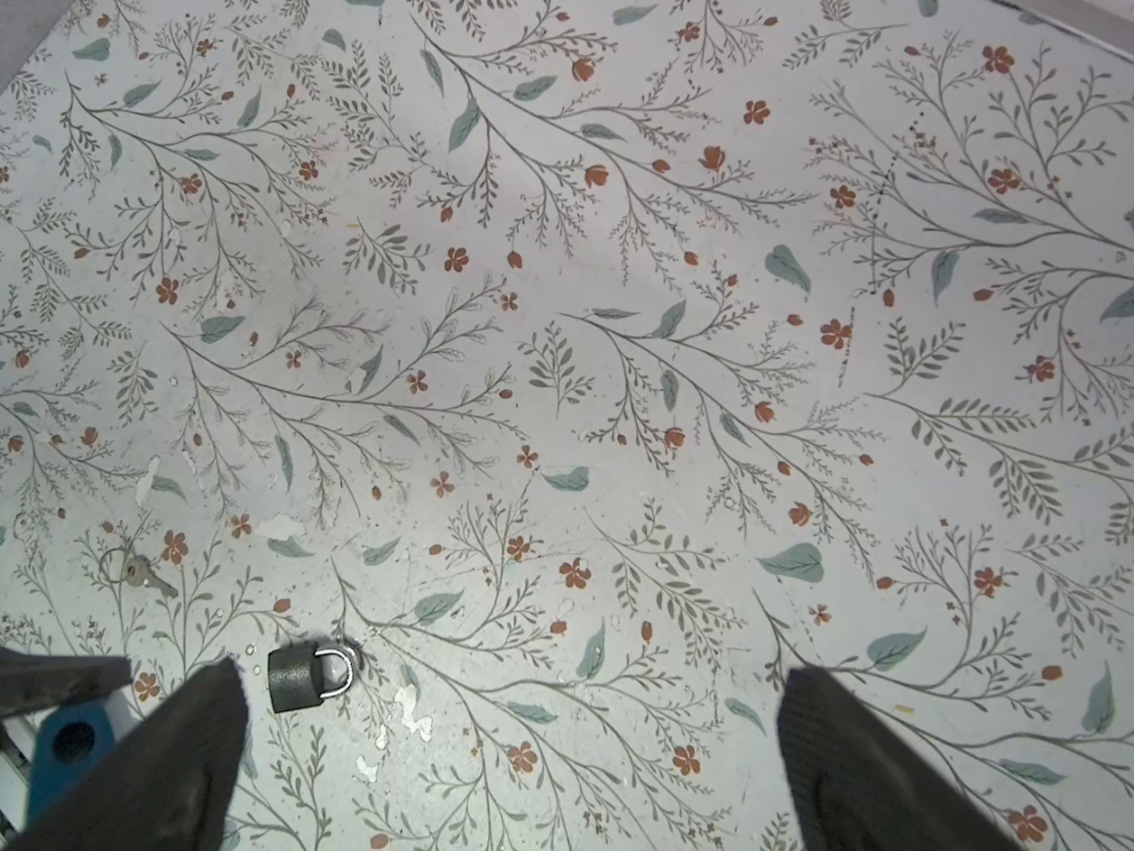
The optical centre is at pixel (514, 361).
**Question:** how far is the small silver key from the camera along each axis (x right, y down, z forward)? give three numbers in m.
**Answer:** (-0.241, 0.128, 0.387)

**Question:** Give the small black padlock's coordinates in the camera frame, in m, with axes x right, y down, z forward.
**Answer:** (-0.123, 0.171, 0.348)

